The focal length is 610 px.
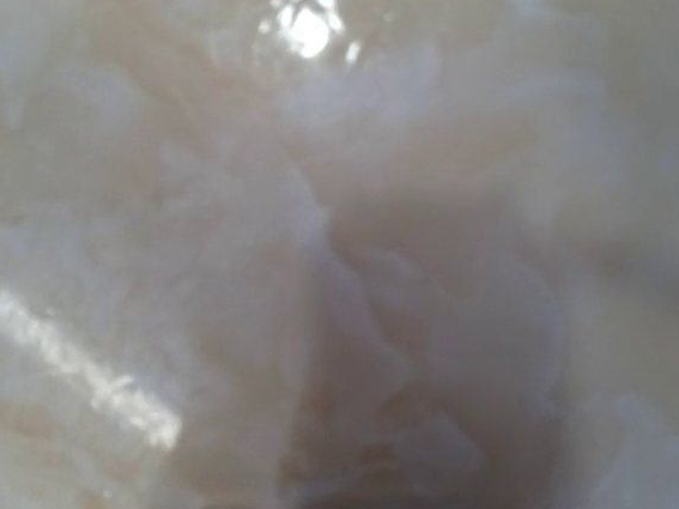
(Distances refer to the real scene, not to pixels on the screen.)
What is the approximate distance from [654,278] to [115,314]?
0.084 metres

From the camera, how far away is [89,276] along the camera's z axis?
9.2cm

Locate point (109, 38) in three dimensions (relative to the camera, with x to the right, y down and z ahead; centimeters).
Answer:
(-3.5, -3.3, 8.8)

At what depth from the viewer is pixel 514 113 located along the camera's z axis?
0.087 m

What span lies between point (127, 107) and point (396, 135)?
4.1 cm

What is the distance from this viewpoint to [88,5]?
8.7cm

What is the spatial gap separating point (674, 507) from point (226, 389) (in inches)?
3.09

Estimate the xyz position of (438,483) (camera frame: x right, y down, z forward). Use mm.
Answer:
(16, 37, 94)

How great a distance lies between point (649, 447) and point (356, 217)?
0.200 ft

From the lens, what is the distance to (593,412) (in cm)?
9.2

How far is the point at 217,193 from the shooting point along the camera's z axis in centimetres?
9.0

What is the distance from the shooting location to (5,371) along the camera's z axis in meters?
0.095

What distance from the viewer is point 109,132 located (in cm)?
9.0

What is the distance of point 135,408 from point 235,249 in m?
0.032

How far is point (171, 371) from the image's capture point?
0.308 feet

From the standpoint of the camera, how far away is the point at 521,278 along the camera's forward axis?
9.0 cm

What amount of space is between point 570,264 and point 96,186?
74 mm

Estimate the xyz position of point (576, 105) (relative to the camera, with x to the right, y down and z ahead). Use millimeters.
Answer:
(35, -22, 86)
